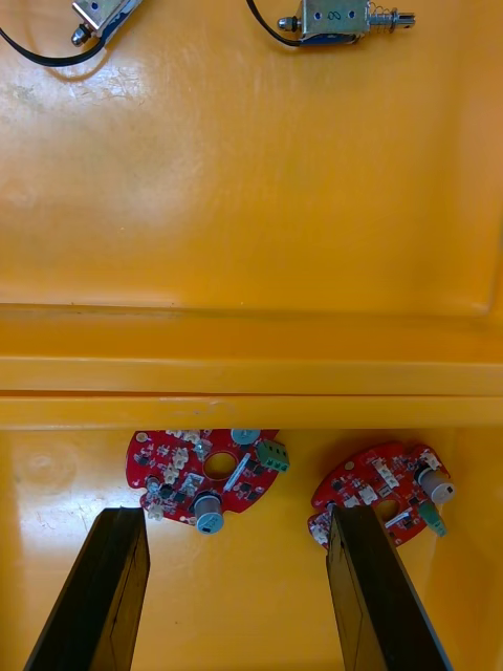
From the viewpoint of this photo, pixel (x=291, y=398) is 17.1 cm away.
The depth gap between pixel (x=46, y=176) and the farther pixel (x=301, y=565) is 7.5 cm.
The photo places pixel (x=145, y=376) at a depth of 16.4 cm.
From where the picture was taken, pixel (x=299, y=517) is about 26.5 cm away.
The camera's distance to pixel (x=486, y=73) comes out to 20.3 cm.
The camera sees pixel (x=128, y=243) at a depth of 21.2 cm.
